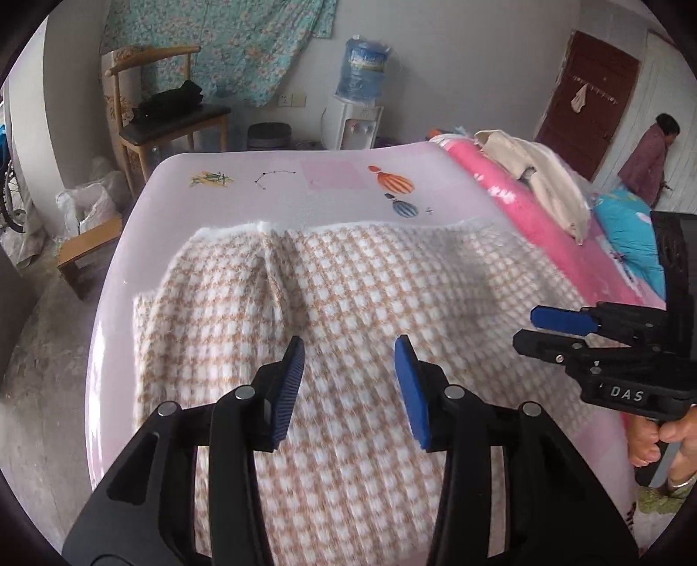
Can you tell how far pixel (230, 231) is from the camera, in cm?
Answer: 21.6 centimeters.
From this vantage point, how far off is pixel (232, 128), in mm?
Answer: 1208 millimeters.
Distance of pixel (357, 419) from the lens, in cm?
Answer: 13.8 centimeters.
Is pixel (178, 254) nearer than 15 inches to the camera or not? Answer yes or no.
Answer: Yes.
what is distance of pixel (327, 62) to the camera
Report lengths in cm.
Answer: 120.1 centimeters.
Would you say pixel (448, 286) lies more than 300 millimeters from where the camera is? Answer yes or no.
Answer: No.
